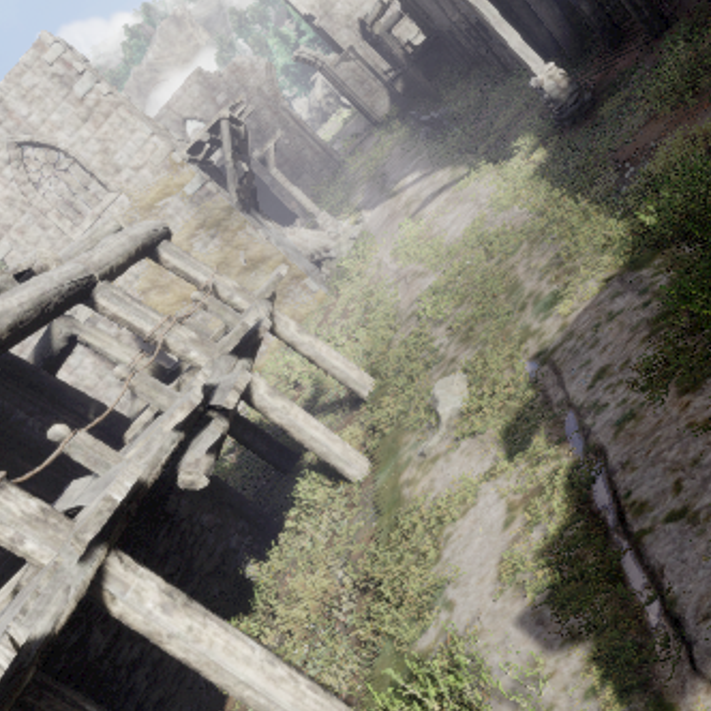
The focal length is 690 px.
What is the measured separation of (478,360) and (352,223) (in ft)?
64.6

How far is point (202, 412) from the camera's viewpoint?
835 cm

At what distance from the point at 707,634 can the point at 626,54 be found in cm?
1426

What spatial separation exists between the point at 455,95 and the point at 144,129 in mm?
14709

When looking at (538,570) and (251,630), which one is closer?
(538,570)

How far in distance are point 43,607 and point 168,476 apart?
2725 mm

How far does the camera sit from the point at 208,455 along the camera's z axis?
7.81m

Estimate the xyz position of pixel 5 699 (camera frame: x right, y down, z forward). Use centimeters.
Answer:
(-215, 209, 443)

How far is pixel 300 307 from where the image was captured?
71.1 feet

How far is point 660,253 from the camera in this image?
7340 mm

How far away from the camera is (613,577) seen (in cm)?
469

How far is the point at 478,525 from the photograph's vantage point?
6.36 metres

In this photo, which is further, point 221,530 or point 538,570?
point 221,530

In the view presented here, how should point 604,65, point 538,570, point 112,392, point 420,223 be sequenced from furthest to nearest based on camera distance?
1. point 112,392
2. point 420,223
3. point 604,65
4. point 538,570

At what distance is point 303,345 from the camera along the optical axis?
39.5 ft

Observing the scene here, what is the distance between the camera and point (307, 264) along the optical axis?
938 inches

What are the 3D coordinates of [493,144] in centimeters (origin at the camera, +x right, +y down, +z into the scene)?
(387, -596, 1873)

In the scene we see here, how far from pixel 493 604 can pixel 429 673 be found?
76 centimetres

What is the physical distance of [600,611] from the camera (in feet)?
14.8

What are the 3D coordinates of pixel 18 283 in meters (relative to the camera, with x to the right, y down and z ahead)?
(-4.13, -0.91, 8.41)

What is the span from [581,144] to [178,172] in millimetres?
12454

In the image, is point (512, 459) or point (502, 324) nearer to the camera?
point (512, 459)

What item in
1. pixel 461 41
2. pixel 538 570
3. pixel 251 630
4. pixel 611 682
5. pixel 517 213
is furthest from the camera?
pixel 461 41
